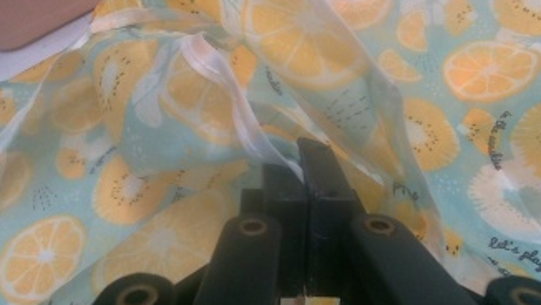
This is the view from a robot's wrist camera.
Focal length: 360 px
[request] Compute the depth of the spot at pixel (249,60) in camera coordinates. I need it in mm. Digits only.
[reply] 164
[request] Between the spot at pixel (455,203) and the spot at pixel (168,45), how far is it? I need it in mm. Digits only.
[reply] 152
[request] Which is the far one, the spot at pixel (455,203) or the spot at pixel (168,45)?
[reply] spot at pixel (455,203)
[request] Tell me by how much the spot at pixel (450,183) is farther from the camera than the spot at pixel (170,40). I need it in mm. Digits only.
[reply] 39
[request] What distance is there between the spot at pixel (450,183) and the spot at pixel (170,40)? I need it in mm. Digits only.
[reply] 150
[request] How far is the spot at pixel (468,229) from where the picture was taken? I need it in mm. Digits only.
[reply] 173
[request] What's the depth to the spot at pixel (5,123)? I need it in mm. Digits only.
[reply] 201
